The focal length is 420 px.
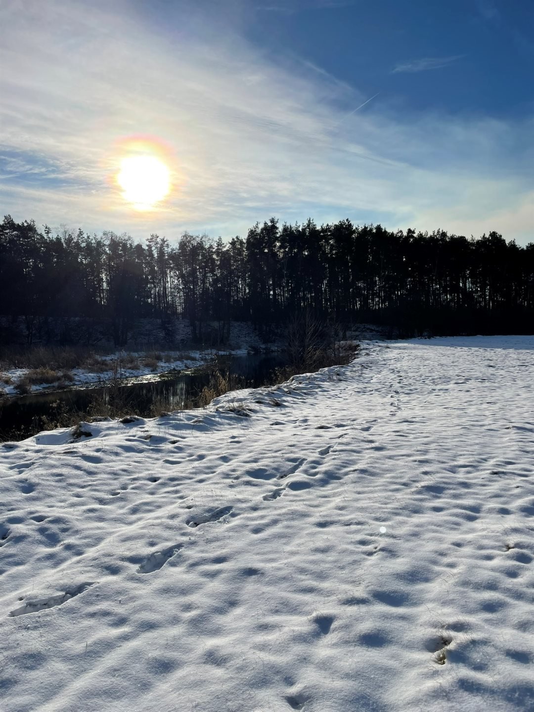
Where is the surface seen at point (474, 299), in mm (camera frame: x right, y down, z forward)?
(24663, -6715, 50156)

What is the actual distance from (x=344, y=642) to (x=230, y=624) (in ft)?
2.29

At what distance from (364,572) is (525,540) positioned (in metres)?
1.47

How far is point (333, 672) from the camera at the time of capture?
7.32 ft

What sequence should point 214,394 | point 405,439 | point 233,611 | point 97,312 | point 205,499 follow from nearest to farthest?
point 233,611, point 205,499, point 405,439, point 214,394, point 97,312

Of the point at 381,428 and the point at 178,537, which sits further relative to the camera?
the point at 381,428

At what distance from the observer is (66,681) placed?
2234 mm

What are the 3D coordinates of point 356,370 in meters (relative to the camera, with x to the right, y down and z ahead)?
(3.37, 0.53, 15.97)

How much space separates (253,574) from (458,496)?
8.03 ft

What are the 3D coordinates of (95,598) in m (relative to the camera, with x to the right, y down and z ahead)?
(-1.17, 1.65, 2.89)

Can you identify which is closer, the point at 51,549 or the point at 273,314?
the point at 51,549

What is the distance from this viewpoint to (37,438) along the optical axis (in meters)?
6.54

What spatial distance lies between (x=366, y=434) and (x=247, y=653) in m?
4.73

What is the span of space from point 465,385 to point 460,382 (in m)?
0.47

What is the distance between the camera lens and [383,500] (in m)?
4.33

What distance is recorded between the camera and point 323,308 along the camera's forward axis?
5028 centimetres

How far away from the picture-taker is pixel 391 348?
2595cm

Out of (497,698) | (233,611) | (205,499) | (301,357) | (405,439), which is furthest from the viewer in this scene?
(301,357)

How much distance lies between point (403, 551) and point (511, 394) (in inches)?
318

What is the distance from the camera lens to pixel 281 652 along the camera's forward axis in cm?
237

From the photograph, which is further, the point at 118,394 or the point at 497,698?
the point at 118,394

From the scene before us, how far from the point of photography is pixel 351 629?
2514 millimetres

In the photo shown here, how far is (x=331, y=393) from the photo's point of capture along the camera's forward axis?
37.1ft
